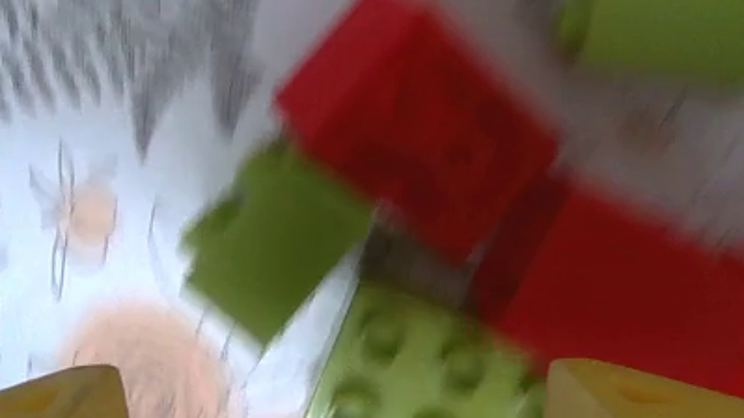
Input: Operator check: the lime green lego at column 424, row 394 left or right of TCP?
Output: right
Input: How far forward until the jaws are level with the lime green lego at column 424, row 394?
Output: ~0.033 m
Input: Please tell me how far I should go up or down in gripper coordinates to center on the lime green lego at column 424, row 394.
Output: down by 0.034 m
